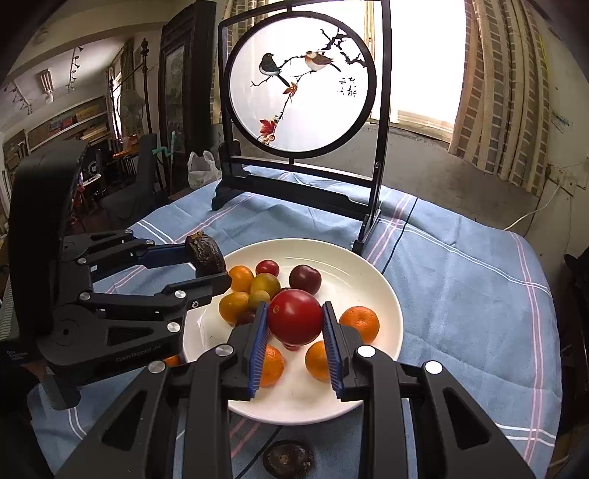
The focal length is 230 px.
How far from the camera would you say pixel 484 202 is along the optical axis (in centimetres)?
73.6

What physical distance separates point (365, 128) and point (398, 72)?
340 mm

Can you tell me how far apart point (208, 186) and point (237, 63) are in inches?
13.75

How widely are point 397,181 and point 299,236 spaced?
0.788m

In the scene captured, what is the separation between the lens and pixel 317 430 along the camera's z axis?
0.537 ft

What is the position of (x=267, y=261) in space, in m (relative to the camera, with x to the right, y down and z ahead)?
(-0.039, 0.015, 0.305)

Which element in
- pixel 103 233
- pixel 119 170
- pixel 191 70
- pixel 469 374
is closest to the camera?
pixel 103 233

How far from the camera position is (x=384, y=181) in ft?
3.299

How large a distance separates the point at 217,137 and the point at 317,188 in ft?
4.629

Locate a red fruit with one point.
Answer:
(295, 317)

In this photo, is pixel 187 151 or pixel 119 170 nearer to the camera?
pixel 187 151

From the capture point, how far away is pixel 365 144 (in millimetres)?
966

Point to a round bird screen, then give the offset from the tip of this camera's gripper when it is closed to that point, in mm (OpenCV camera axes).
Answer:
(302, 85), offset (10, -324, 189)

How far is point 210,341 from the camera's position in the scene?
23.4 centimetres

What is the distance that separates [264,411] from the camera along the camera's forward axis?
16.4 cm

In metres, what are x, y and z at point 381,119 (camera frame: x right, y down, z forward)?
(0.130, -0.200, 0.287)

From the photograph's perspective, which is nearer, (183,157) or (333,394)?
(333,394)

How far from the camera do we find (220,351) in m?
0.075

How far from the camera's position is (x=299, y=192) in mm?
448
